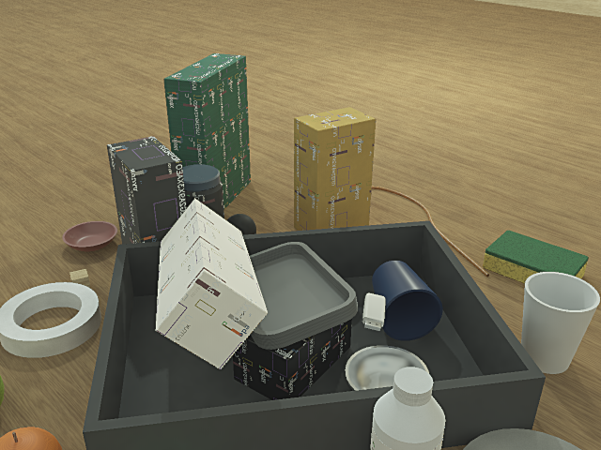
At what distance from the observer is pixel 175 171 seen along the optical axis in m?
0.736

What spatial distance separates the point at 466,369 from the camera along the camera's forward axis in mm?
658

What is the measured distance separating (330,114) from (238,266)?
35.8cm

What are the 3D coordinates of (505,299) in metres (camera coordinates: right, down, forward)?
(0.262, 0.095, 0.777)

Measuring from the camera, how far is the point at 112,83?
164.1 centimetres

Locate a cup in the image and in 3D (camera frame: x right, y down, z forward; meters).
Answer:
[408, 307], at (0.131, 0.100, 0.734)

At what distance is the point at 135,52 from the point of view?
6.457ft

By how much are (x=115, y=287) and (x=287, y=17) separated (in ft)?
6.847

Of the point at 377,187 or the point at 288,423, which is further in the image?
the point at 377,187

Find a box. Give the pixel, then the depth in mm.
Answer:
(207,286), 507 mm

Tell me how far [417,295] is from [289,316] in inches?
7.43

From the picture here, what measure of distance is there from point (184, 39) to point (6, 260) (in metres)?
1.458

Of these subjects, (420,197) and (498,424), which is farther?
(420,197)

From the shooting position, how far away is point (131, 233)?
2.569ft

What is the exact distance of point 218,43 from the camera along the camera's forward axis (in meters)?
2.083

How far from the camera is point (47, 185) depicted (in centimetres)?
107.4

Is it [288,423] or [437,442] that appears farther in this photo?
[288,423]

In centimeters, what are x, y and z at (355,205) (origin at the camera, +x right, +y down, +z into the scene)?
(8.2, -2.9, 90.4)

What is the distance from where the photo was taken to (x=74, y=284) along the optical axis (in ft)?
2.494
